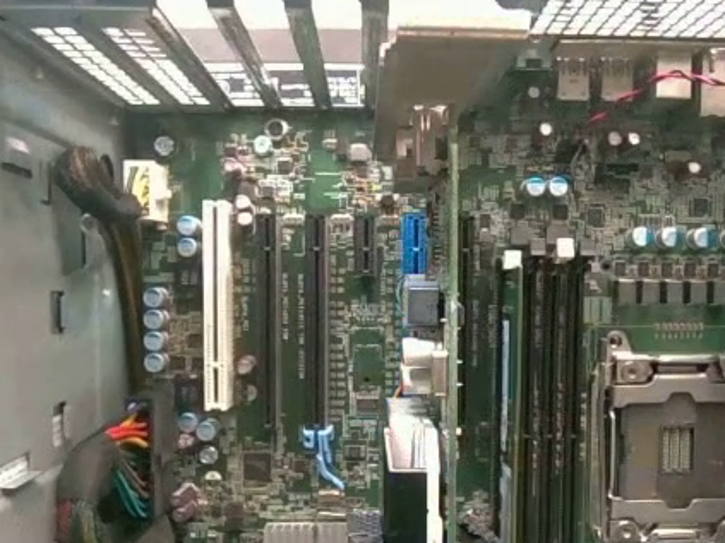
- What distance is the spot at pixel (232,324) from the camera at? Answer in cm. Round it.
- Roughly 29 cm from the viewpoint.
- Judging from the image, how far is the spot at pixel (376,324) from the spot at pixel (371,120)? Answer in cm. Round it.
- 9 cm
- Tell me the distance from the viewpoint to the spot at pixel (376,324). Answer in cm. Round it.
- About 29 cm.
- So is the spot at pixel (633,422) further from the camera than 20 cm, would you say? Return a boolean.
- true
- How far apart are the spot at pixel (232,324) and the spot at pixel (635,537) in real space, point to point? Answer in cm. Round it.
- Just about 20 cm.
